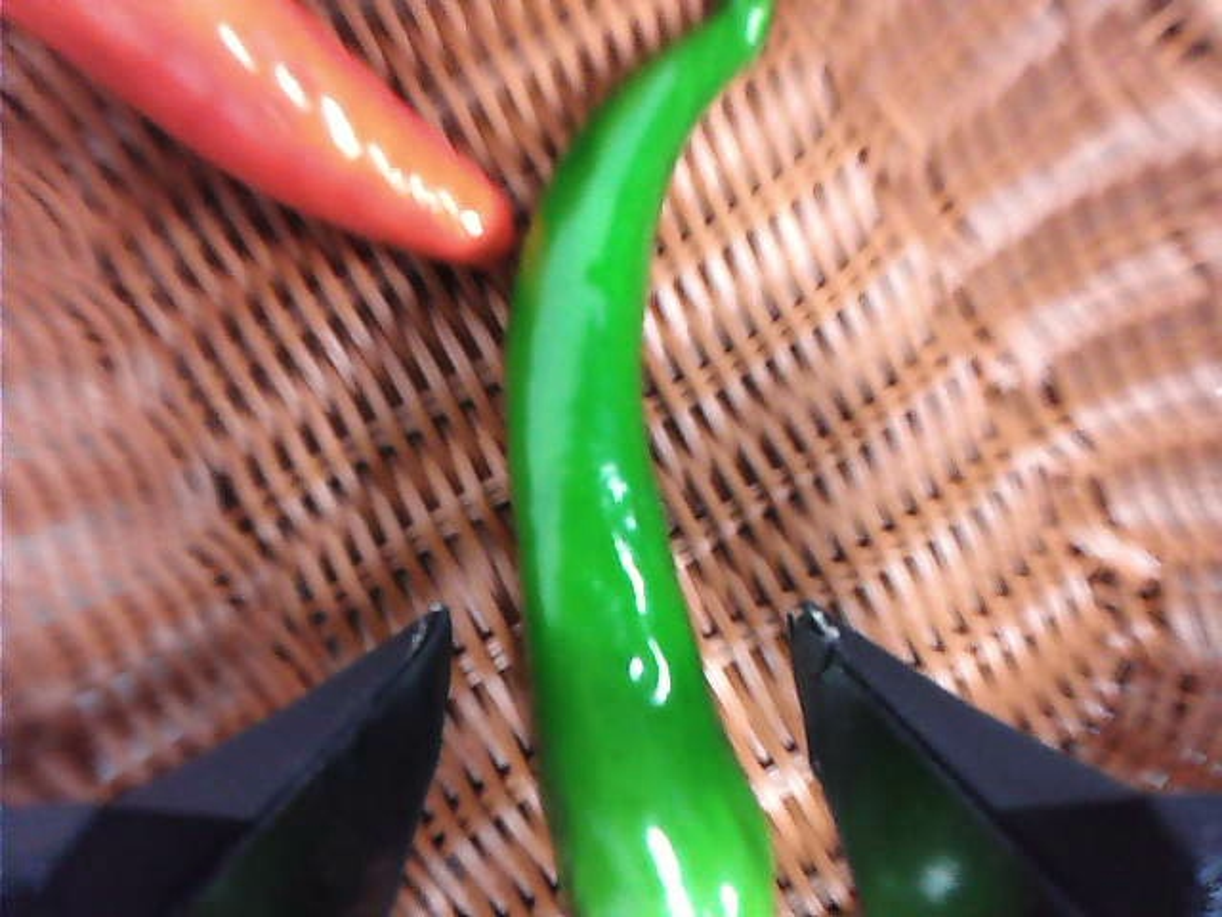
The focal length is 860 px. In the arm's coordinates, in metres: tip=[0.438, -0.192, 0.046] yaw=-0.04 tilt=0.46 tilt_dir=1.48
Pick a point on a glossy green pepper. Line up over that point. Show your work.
Glossy green pepper: at (602, 554)
Where the gripper would land: (624, 635)
Error right in the picture ≈ -0.003 m
Error up in the picture ≈ 0.012 m
Picture right, in the arm's axes = (cos(yaw), sin(yaw)) = (cos(-0.04), sin(-0.04)) = (0.999, -0.040)
Picture up, in the arm's axes = (-sin(yaw), cos(yaw)) = (0.040, 0.999)
Move = error right × picture right + error up × picture up = -0.003 × (0.999, -0.040) + 0.012 × (0.040, 0.999) = (-0.003, 0.012) m
Target = tip + move = (0.438, -0.192) + (-0.003, 0.012) = (0.435, -0.180) m
Length of the move = √((-0.003)² + 0.012²) = 0.012 m
Lined up to begin with (within 0.02 m)? 0.012 < 0.02, so yes
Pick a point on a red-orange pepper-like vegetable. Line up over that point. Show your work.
Red-orange pepper-like vegetable: at (270, 107)
Where the gripper would land: (624, 635)
Error right in the picture ≈ -0.051 m
Error up in the picture ≈ 0.076 m
Picture right, in the arm's axes = (cos(yaw), sin(yaw)) = (cos(-0.04), sin(-0.04)) = (0.999, -0.040)
Picture up, in the arm's axes = (-sin(yaw), cos(yaw)) = (0.040, 0.999)
Move = error right × picture right + error up × picture up = -0.051 × (0.999, -0.040) + 0.076 × (0.040, 0.999) = (-0.048, 0.078) m
Target = tip + move = (0.438, -0.192) + (-0.048, 0.078) = (0.390, -0.114) m
Length of the move = √((-0.048)² + 0.078²) = 0.092 m
Lined up to begin with (within 0.02 m)? 0.092 ≥ 0.02, so no
